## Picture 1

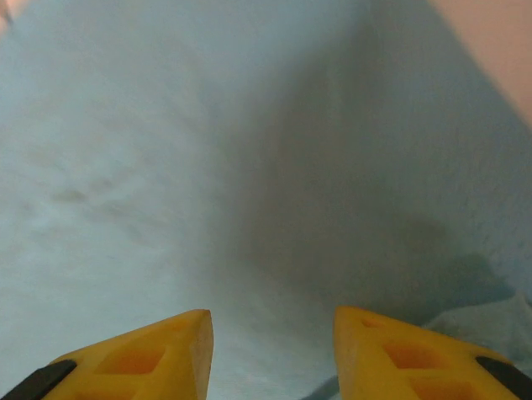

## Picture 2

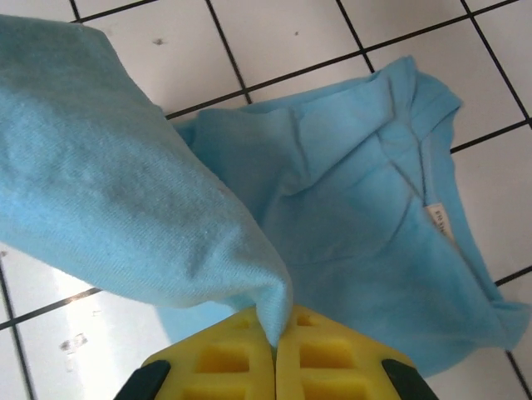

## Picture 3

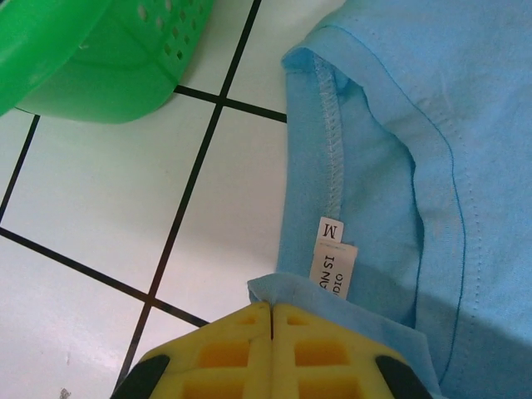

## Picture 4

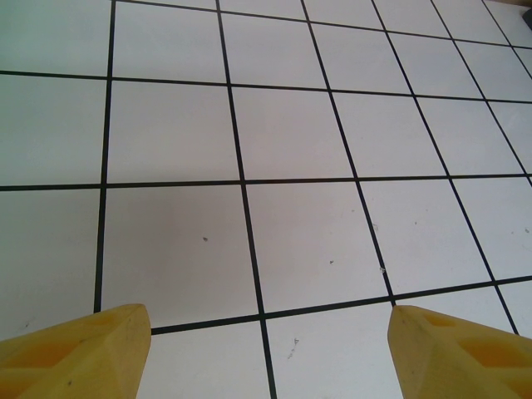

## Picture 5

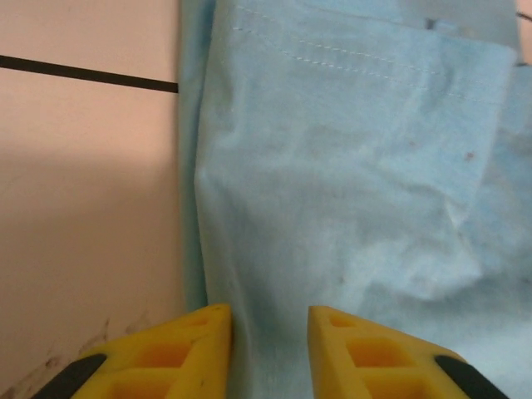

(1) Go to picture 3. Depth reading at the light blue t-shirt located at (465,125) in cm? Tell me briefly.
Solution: Roughly 13.2 centimeters from the viewpoint.
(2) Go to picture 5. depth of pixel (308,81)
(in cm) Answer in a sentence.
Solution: The camera is 12.6 centimeters from pixel (308,81).
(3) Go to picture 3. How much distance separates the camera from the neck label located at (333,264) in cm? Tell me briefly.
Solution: Estimated at 13.7 centimeters.
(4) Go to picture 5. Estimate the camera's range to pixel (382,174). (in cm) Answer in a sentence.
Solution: It's 13.2 centimeters away.
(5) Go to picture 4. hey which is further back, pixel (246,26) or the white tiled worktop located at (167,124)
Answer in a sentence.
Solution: The farther one is pixel (246,26).
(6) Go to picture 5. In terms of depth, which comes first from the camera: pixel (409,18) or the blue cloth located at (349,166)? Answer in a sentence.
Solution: That's the blue cloth located at (349,166).
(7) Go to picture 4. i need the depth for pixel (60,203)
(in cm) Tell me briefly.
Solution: 21.7 centimeters, roughly.
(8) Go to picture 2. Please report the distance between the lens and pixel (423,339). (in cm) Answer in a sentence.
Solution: I'd say 21.9 centimeters.
